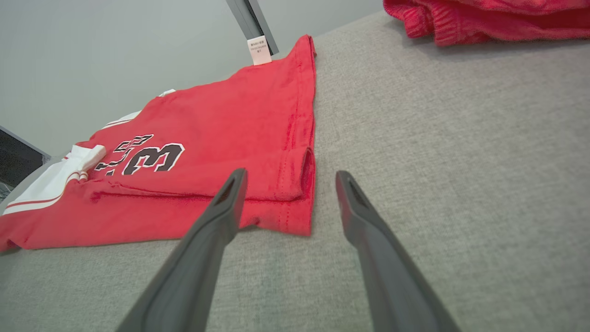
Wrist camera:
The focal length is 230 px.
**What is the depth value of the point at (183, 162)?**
0.212 metres

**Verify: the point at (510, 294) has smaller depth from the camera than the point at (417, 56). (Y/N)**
Y

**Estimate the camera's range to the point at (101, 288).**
0.162 metres

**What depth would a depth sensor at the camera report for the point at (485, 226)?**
0.103 metres

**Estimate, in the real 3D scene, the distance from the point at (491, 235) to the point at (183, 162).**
0.227 metres

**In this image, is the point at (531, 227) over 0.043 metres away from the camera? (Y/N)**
Y

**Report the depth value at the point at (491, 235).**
0.100 metres

